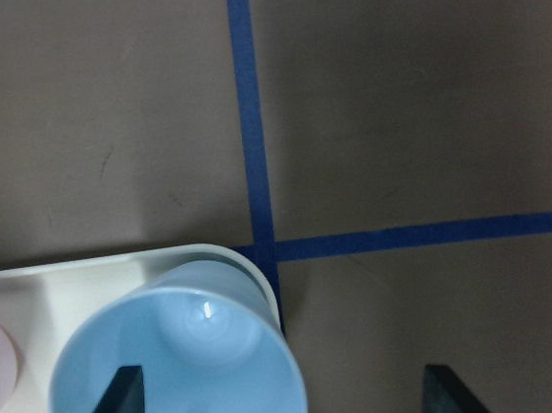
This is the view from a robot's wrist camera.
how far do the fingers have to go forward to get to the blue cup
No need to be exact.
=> Roughly 6 centimeters.
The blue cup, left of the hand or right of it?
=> Left!
